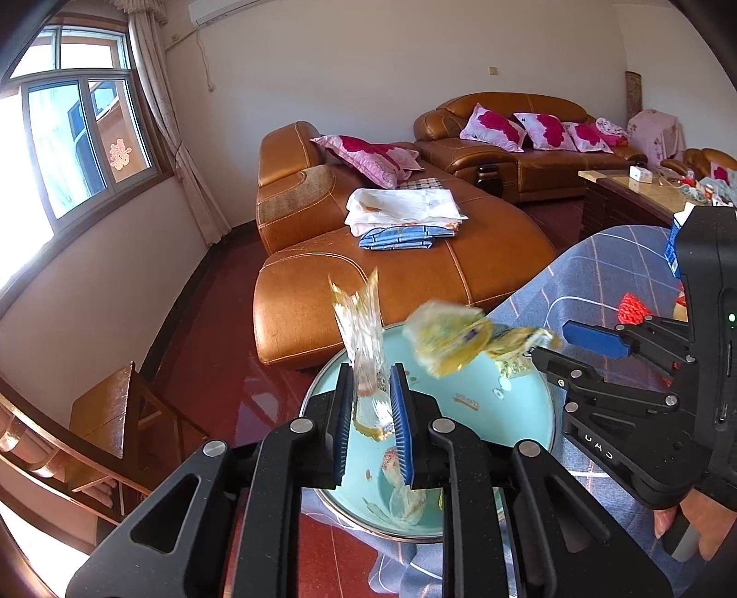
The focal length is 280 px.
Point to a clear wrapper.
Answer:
[363, 349]

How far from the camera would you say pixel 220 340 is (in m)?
1.356

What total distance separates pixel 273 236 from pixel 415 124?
1.795 m

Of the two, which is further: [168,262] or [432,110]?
[432,110]

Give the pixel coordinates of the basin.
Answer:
(520,405)

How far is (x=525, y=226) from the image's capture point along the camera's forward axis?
0.807 m

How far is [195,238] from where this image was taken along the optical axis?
1.949 metres

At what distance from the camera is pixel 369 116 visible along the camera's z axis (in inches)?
80.26

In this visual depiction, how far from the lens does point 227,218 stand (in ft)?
7.509

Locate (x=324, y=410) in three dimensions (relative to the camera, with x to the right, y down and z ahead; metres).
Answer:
(-0.016, 0.037, 0.093)

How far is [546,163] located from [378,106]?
1.426 metres

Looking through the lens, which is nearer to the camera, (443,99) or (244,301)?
(244,301)

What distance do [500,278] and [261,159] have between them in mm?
1160

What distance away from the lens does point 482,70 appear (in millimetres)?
1821

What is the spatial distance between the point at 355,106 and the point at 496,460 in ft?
8.347

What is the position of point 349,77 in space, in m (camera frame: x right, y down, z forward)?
(-0.160, -1.861, 1.802)

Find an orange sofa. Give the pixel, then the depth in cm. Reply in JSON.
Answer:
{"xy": [414, 267], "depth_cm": 78.0}

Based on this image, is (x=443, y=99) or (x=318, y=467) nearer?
(x=318, y=467)

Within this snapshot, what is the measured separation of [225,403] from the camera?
102.5 cm

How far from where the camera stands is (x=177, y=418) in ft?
2.376
